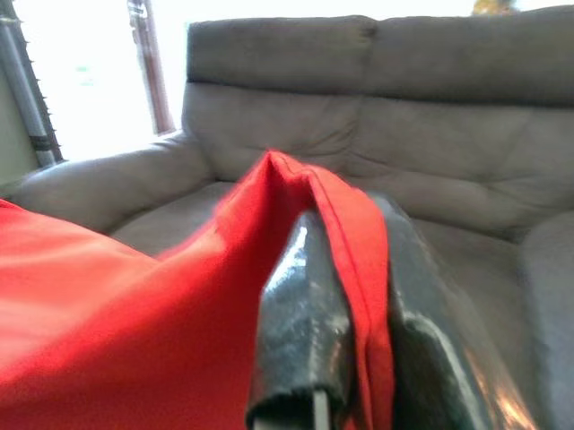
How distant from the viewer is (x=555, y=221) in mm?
792

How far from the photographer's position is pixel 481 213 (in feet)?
2.811

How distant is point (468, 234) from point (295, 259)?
0.904 meters

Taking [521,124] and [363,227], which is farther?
[521,124]

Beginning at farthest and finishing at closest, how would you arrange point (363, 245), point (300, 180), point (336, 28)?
point (336, 28) → point (300, 180) → point (363, 245)

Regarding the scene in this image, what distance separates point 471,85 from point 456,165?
18.8cm

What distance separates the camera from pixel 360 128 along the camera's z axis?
3.250ft

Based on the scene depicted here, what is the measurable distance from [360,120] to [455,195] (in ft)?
1.035

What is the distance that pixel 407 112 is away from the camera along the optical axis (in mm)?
921

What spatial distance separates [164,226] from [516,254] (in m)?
0.813

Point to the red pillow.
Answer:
(135,332)

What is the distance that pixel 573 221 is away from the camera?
0.766 metres

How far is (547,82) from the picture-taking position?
0.806m

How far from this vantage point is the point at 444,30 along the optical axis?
2.796 ft

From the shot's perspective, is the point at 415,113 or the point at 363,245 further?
the point at 415,113

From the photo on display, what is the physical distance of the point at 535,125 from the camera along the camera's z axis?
0.825 meters

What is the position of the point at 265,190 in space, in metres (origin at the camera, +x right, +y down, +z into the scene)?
(-0.006, -0.005, 0.091)

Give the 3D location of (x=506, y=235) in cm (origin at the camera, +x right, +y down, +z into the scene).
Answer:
(51.4, 5.9, 84.8)
